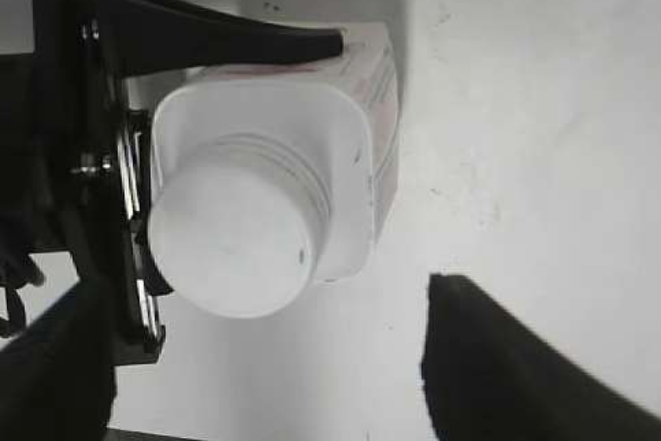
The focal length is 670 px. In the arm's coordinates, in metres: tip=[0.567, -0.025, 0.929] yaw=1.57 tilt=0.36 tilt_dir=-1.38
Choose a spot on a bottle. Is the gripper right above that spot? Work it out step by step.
Bottle: at (363, 144)
Going straight down, the gripper lands at: (320, 231)
Gap right in the image ≈ 0.003 m
Gap up in the image ≈ 0.011 m
Image right, in the arm's axes = (cos(yaw), sin(yaw)) = (cos(1.57), sin(1.57)) = (0.001, 1.000)
Image up, in the arm's axes = (-sin(yaw), cos(yaw)) = (-1.000, 0.001)
Move = gap right × image right + gap up × image up = 0.003 × (0.001, 1.000) + 0.011 × (-1.000, 0.001) = (-0.011, 0.003) m
New position = tip + move = (0.567, -0.025) + (-0.011, 0.003) = (0.556, -0.022) m
Length of the move = √((-0.011)² + 0.003²) = 0.011 m
Lined up (within 0.02 m)? 0.011 < 0.02, so yes
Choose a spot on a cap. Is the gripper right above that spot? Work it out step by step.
Cap: at (234, 241)
Going straight down, the gripper lands at: (320, 231)
Gap right in the image ≈ -0.018 m
Gap up in the image ≈ -0.002 m
Image right, in the arm's axes = (cos(yaw), sin(yaw)) = (cos(1.57), sin(1.57)) = (0.001, 1.000)
Image up, in the arm's axes = (-sin(yaw), cos(yaw)) = (-1.000, 0.001)
Move = gap right × image right + gap up × image up = -0.018 × (0.001, 1.000) + (-0.002) × (-1.000, 0.001) = (0.002, -0.018) m
New position = tip + move = (0.567, -0.025) + (0.002, -0.018) = (0.569, -0.043) m
Length of the move = √(0.002² + (-0.018)²) = 0.018 m
Lined up (within 0.02 m)? 0.018 < 0.02, so yes
